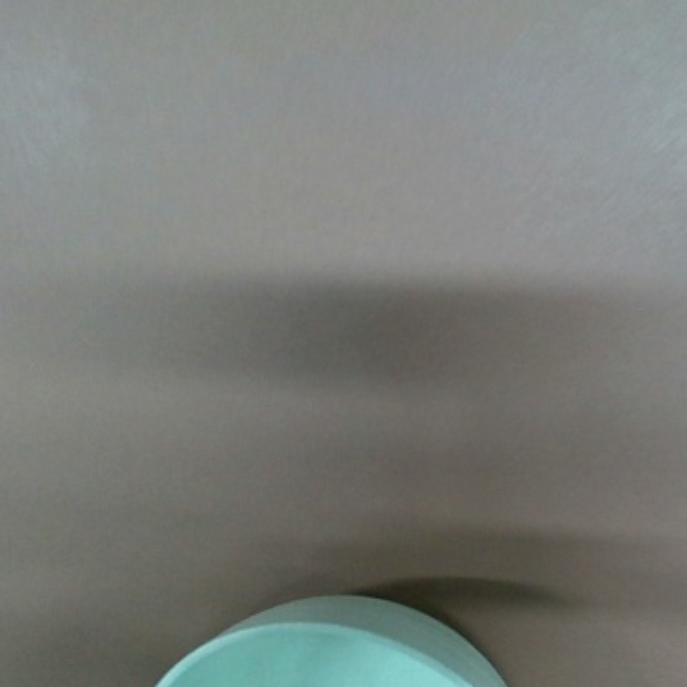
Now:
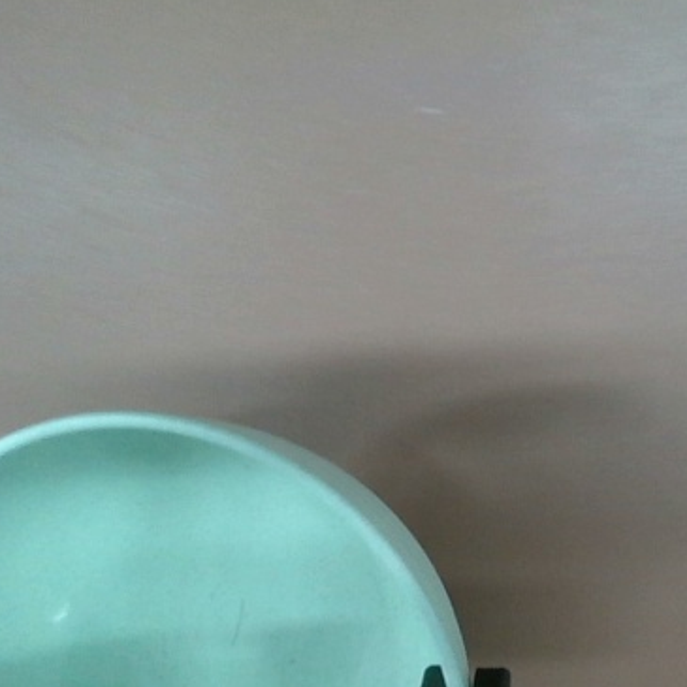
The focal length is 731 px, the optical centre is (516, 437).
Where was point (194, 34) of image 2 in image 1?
out of view
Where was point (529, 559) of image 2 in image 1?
[78, 596]
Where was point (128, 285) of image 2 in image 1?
out of view
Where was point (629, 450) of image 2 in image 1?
[157, 517]
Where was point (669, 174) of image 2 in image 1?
[182, 286]
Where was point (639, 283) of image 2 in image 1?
[160, 376]
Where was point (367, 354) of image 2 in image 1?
out of view
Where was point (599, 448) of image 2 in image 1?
[132, 512]
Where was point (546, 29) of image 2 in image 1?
[72, 141]
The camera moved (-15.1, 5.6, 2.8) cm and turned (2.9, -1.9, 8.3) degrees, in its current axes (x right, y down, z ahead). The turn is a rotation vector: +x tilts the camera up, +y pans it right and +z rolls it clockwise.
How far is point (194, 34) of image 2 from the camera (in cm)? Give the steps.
Same point in image 1: out of view, so can't triangulate
Depth by eye ≈ 21.5 cm
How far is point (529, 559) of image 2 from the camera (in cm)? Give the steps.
Same point in image 1: (78, 596)
Lens distortion: small
Without the rotation = (78, 596) rotated by (-2.9, 1.9, -8.3) degrees = (134, 692)
Disparity in x = 134 - 529 = -395 px
Pixels from centre = 134 - 516 = -382 px
Depth = (focal length * move right - pixels from centre * move ahead) / disparity = (731 * (-15.1) - (-382) * 2.8) / (-395) = (-11038.1 - (-1069.6)) / (-395) = -9968.5 / (-395) = 25.2 cm
